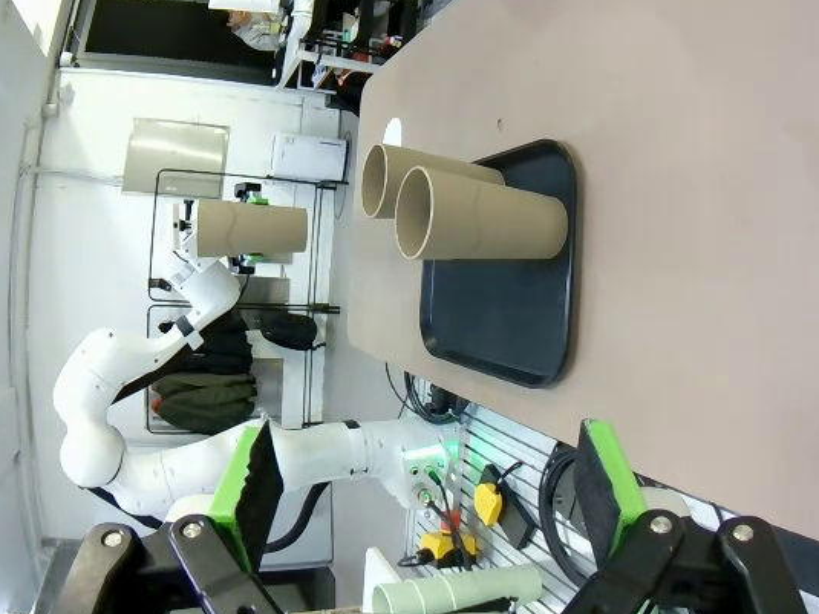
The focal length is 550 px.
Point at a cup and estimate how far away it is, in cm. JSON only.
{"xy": [452, 218], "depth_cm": 47.9}
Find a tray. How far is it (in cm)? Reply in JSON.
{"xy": [496, 317], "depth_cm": 65.8}
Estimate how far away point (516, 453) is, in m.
0.844
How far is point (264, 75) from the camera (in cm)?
425.5
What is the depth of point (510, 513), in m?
0.830
